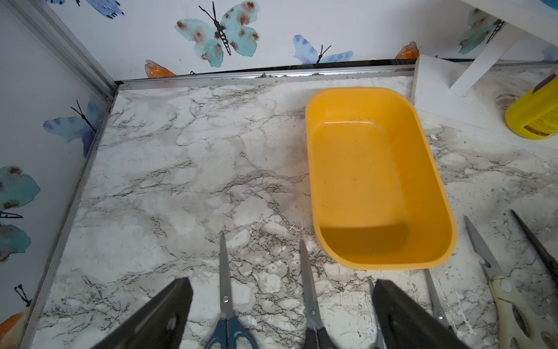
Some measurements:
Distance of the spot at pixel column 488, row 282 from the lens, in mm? 256 millimeters
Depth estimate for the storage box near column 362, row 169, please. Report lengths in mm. 320 millimeters
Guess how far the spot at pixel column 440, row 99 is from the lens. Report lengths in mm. 361 millimeters
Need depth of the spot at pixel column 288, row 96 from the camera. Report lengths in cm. 39.0 centimeters
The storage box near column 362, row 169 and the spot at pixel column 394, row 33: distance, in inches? 10.8 inches
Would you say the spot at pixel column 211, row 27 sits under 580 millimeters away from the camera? yes
